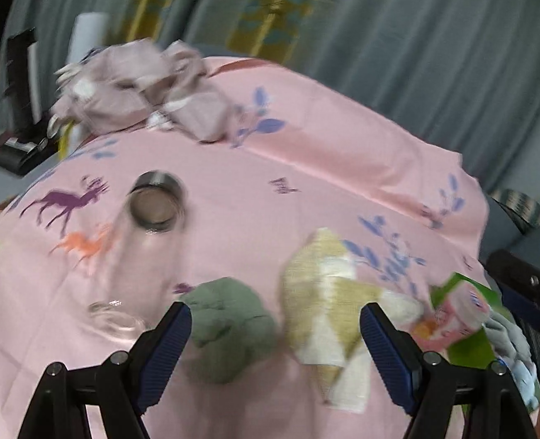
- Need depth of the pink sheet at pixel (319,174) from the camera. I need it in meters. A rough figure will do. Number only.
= 0.59
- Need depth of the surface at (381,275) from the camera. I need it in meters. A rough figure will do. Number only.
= 0.36
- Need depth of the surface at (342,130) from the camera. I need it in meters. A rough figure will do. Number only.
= 0.56
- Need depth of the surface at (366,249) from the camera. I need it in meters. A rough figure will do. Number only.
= 0.40
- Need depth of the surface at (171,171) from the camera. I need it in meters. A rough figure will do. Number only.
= 0.36
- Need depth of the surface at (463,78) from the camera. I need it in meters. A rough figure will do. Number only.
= 0.78
